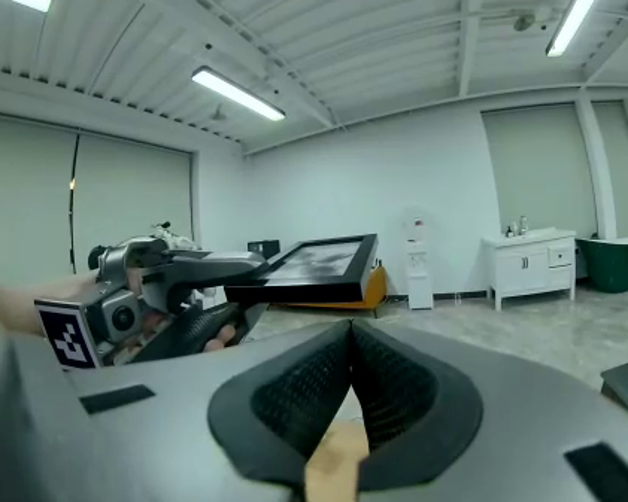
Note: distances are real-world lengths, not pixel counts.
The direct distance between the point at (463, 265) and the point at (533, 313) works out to 1.1 meters.
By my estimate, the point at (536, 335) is 1.4 meters from the camera.
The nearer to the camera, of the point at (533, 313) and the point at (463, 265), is the point at (533, 313).
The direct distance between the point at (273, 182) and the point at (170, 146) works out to 1.8 meters.
